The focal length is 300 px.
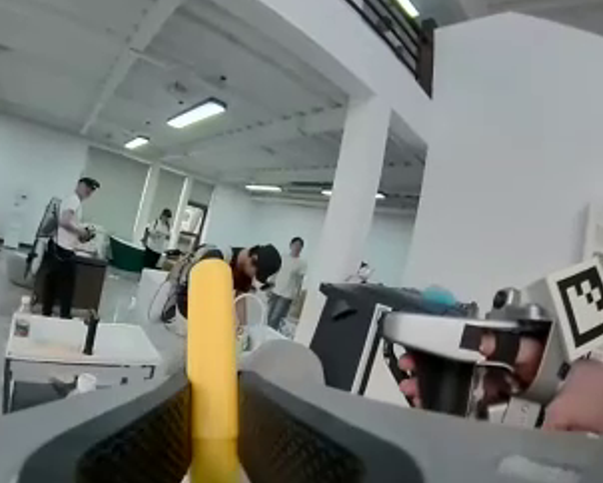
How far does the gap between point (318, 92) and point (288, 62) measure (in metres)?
0.516

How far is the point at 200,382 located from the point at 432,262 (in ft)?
9.314

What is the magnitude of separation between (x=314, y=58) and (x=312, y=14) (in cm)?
28.0

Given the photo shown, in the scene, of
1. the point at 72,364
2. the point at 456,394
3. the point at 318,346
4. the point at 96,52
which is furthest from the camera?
the point at 96,52

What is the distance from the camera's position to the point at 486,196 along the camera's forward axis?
246.9 centimetres

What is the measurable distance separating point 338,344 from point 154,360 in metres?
0.889

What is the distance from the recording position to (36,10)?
1.405 m

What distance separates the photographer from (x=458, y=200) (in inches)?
103.34

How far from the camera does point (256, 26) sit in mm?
1521

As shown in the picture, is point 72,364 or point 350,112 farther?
point 350,112

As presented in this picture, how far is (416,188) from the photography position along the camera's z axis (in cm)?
496.1

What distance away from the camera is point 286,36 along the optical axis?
160.0cm

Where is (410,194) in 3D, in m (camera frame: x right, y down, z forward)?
(1.889, -0.786, 5.257)

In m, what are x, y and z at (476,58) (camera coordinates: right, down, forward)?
(1.791, -1.711, 2.618)

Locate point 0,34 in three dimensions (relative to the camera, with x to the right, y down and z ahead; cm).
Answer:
(-284.5, -212.2, 163.3)

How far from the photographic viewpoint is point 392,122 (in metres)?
2.572

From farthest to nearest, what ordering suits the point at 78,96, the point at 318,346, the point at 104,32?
the point at 78,96
the point at 104,32
the point at 318,346

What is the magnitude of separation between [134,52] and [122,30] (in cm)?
26.2

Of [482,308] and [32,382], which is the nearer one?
[32,382]

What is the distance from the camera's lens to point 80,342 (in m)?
1.117

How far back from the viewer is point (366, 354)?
4.486 feet

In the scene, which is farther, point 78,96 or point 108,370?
point 78,96

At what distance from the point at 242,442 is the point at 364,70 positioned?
7.698 feet
